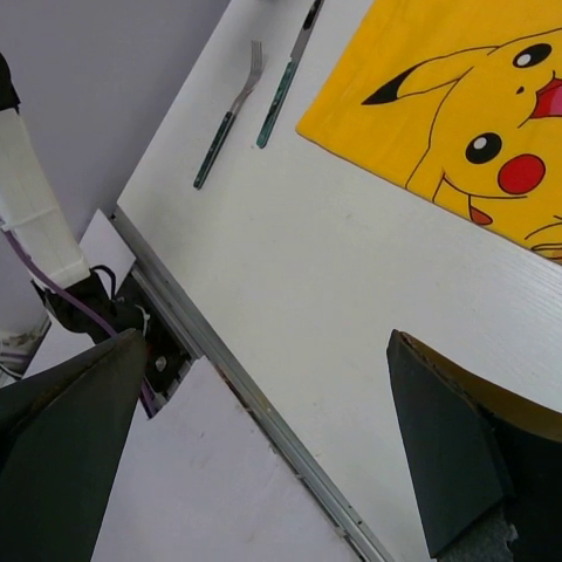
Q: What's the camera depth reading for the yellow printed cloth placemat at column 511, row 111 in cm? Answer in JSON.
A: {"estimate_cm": 38.9}
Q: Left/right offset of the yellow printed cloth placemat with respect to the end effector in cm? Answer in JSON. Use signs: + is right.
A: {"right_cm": 19.7}
